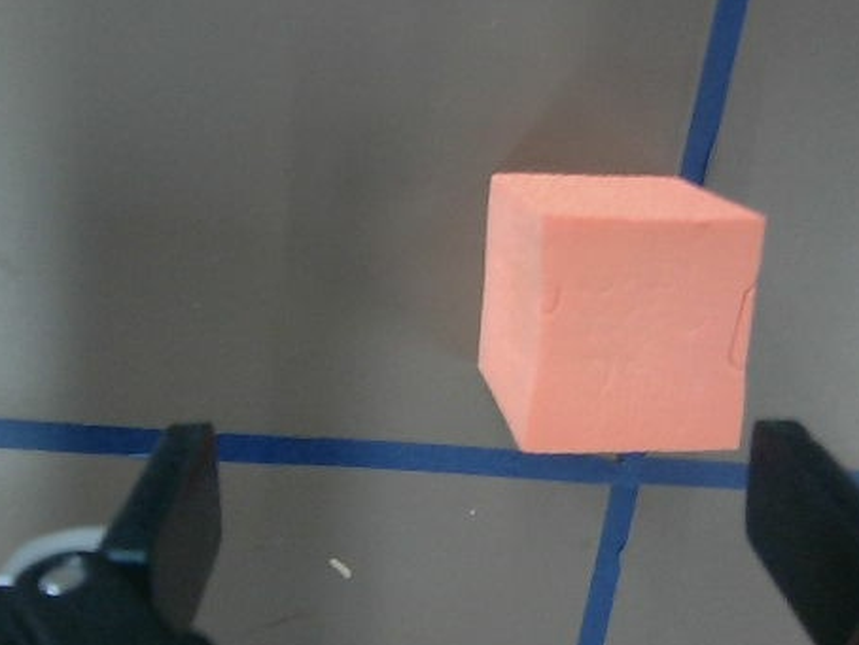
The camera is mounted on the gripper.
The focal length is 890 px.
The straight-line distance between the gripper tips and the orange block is 8.1 cm.
